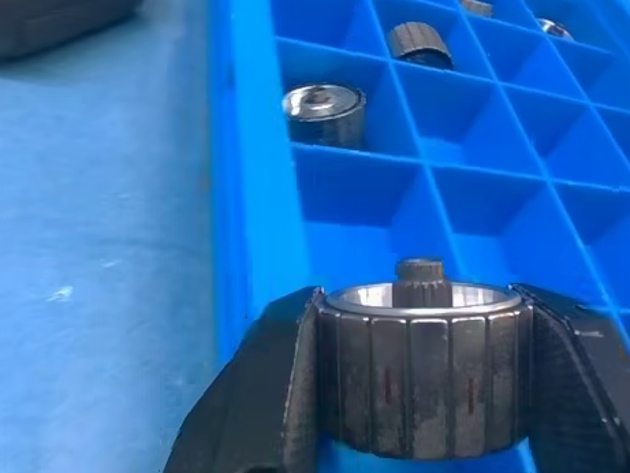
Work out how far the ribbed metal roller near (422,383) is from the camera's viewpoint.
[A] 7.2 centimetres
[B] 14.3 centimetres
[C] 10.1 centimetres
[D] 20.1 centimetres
A
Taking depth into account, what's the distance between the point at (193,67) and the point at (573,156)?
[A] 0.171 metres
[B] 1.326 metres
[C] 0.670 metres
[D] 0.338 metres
A
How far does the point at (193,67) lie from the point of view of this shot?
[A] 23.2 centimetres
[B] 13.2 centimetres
A
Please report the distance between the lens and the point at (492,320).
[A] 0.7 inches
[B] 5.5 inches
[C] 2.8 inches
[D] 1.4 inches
C
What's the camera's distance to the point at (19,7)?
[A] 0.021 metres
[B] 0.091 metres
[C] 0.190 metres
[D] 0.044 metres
C
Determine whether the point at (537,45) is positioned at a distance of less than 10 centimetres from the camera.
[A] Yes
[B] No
B
